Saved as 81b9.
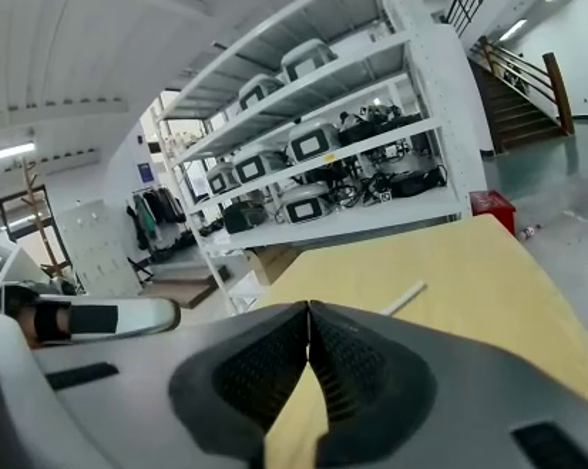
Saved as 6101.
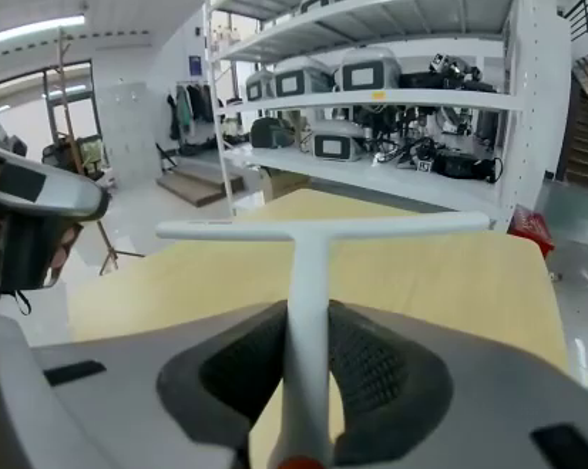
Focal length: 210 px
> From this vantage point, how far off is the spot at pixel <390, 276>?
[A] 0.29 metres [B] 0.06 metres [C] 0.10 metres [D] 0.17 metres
A
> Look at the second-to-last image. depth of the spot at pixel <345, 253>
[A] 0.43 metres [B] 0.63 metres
B
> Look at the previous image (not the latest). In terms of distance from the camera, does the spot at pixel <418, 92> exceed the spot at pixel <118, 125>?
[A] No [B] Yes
A
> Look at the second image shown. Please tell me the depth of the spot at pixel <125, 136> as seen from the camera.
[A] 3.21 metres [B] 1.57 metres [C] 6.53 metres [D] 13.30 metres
A
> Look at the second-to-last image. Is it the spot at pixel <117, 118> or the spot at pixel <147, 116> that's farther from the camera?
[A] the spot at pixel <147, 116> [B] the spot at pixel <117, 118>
A
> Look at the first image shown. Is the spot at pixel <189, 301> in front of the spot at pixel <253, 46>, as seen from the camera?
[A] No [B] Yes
A
